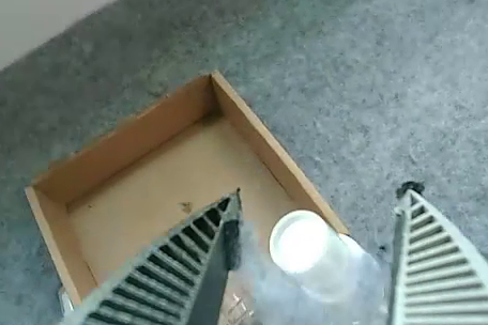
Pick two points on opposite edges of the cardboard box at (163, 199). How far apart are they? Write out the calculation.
Real span ≈ 15.7 cm
Edge pixels: (48, 247), (284, 150)
Apparent span = sqrt((284 - 48)^2 + (247 - 150)^2) = 255 px
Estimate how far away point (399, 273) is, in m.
0.097
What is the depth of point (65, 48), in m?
0.442
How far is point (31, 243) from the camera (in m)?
0.348
